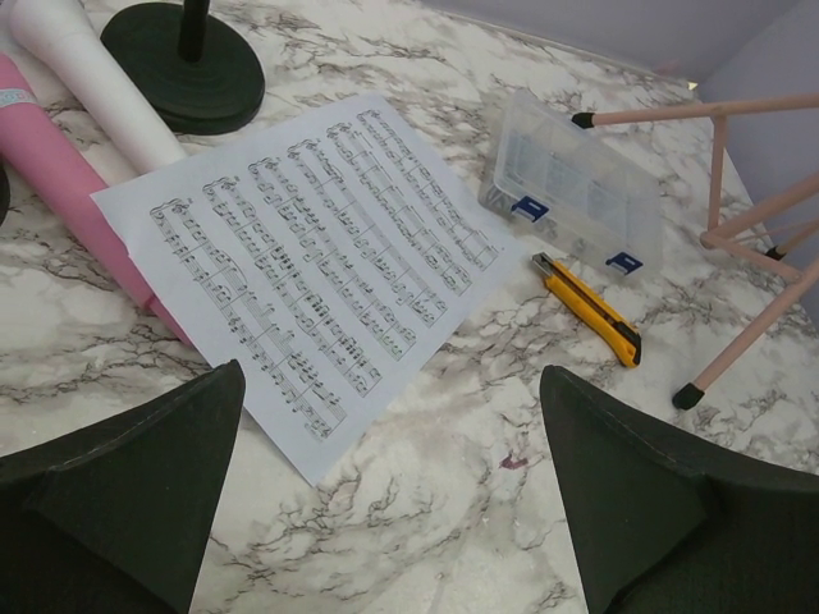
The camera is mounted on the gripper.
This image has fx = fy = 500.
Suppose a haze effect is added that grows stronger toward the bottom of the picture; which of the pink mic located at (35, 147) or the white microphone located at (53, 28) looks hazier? the pink mic
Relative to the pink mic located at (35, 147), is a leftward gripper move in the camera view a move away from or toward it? toward
